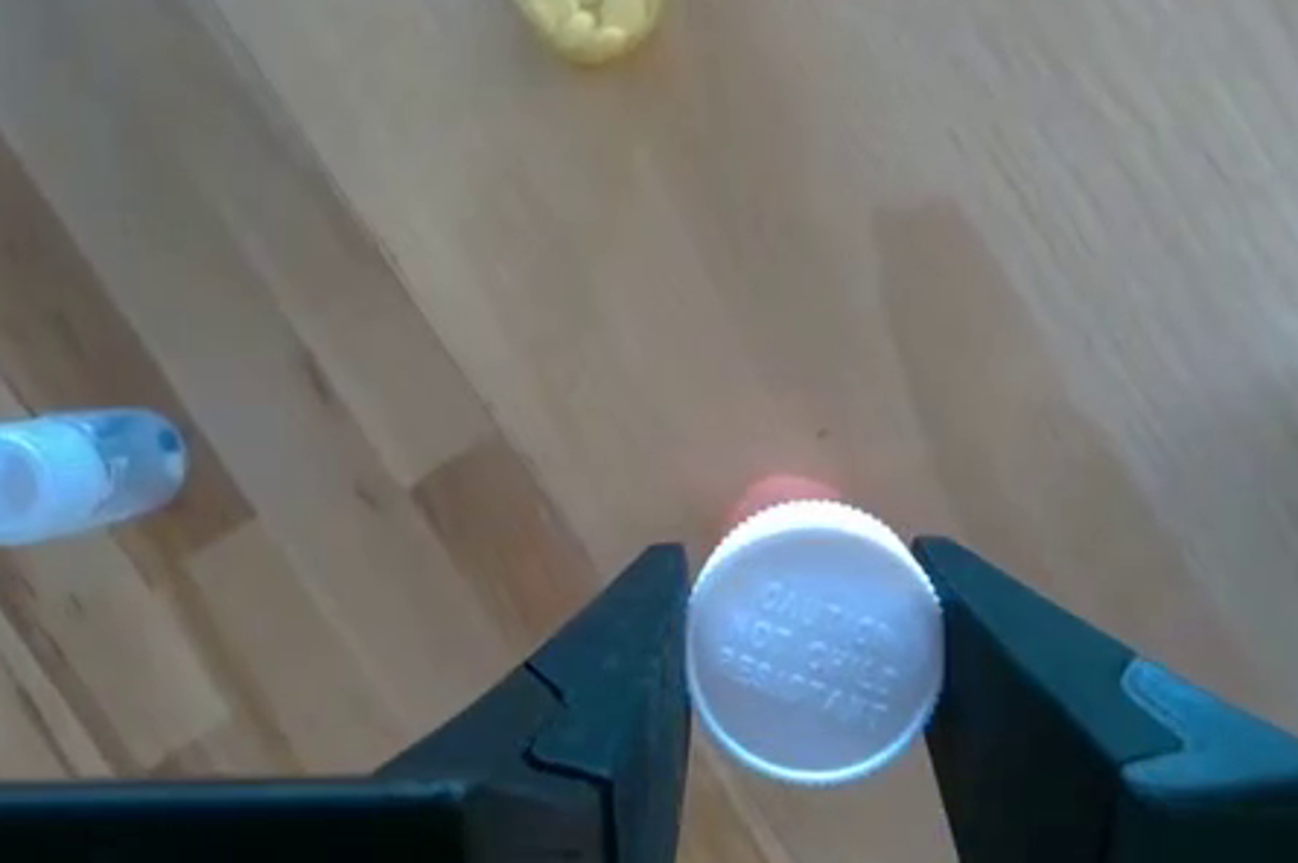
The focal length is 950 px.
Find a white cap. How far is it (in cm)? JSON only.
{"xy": [812, 607], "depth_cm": 9.0}
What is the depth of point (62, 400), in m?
0.295
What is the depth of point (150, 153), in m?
0.290
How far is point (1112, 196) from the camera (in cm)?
14.9
